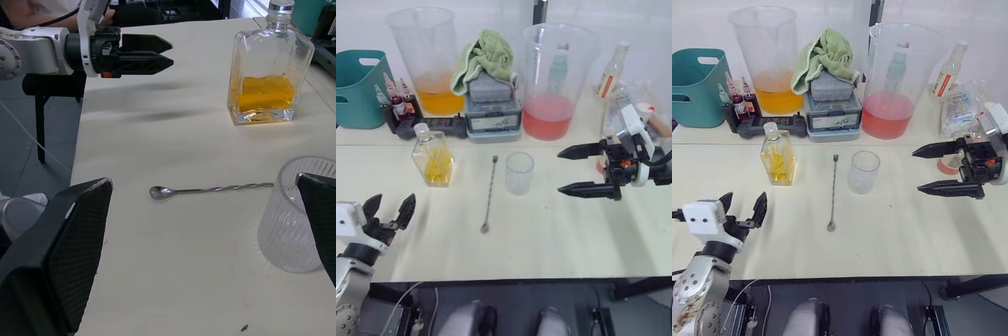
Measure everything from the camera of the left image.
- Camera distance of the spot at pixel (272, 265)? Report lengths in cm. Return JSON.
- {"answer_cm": 26.2}
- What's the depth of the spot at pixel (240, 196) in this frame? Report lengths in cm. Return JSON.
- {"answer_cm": 31.4}
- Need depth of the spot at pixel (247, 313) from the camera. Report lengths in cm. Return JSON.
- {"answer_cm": 23.4}
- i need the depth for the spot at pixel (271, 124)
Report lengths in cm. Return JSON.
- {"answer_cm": 39.7}
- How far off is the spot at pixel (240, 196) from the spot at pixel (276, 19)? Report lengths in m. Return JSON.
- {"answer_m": 0.212}
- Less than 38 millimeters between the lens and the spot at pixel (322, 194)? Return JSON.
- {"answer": false}
